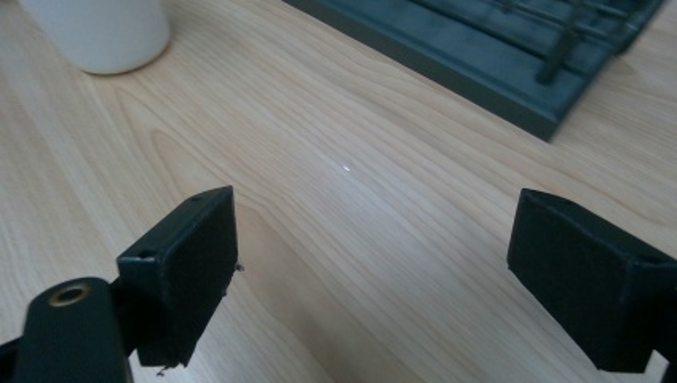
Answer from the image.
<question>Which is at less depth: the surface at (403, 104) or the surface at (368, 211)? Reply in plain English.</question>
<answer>Closer: the surface at (368, 211)</answer>
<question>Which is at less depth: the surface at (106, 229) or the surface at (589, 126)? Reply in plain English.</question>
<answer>Closer: the surface at (106, 229)</answer>
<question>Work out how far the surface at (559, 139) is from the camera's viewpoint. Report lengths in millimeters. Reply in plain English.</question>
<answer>Roughly 173mm from the viewpoint.</answer>
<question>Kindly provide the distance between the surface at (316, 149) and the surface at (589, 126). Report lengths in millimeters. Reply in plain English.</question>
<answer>Somewhere around 141mm.</answer>
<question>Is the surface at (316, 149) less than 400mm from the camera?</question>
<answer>yes</answer>
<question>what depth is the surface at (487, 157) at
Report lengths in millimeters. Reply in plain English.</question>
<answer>I'd say 169mm.</answer>
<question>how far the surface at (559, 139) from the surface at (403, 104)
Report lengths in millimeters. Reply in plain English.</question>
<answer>Best guess: 81mm.</answer>
